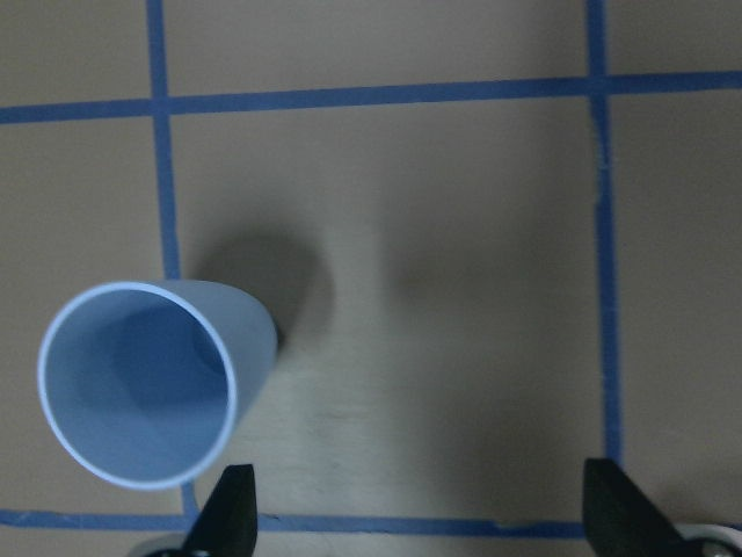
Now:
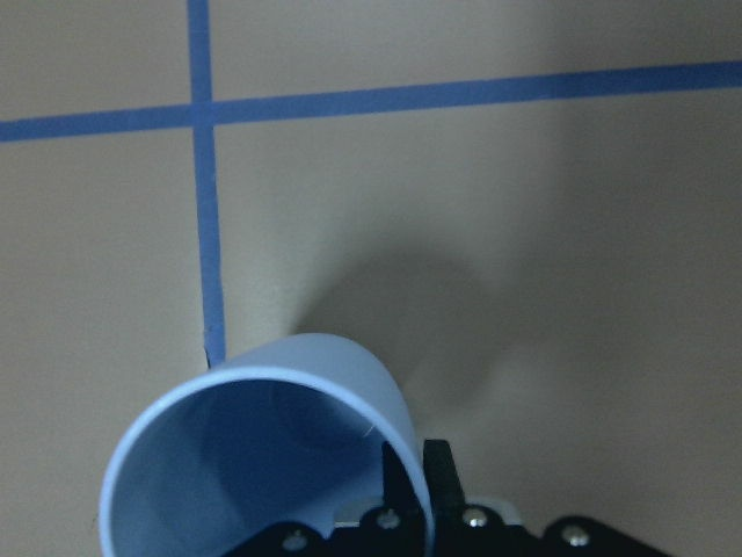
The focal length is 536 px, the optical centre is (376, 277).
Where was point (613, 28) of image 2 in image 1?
out of view
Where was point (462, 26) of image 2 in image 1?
out of view
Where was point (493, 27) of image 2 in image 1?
out of view
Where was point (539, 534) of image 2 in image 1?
on the gripper
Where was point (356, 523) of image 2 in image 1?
on the gripper
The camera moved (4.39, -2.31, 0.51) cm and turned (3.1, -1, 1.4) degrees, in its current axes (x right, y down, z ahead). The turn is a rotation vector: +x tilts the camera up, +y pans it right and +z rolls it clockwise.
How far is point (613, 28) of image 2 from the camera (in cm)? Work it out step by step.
Match in image 1: out of view, so can't triangulate
Estimated depth ≈ 21.3 cm
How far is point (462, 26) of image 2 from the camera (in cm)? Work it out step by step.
Match in image 1: out of view, so can't triangulate
Estimated depth ≈ 21.9 cm
